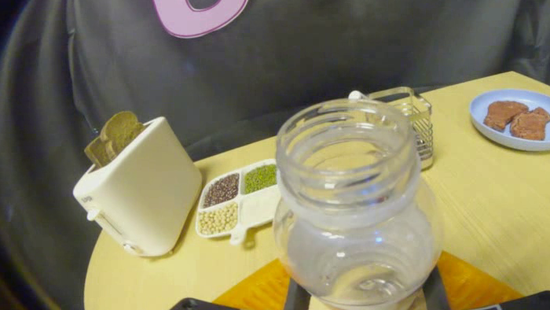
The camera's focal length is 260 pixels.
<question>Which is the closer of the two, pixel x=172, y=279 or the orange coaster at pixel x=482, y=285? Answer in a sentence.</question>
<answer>The orange coaster at pixel x=482, y=285 is nearer the lens.</answer>
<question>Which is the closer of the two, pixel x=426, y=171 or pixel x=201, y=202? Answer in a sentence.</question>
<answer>Pixel x=426, y=171 is nearer the lens.</answer>
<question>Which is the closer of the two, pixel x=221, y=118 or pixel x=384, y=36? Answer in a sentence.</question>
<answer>Pixel x=384, y=36 is nearer the lens.</answer>
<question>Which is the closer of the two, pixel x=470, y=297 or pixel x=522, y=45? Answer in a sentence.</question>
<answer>Pixel x=470, y=297 is nearer the lens.</answer>
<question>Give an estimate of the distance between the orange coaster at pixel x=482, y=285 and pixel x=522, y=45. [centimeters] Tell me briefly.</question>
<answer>Around 86.7 centimetres, point to point.</answer>
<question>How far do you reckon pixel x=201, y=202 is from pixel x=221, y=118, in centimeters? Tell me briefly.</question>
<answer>Just about 32.3 centimetres.</answer>
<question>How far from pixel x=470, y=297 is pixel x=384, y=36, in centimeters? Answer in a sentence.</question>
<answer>They're about 61.7 centimetres apart.</answer>
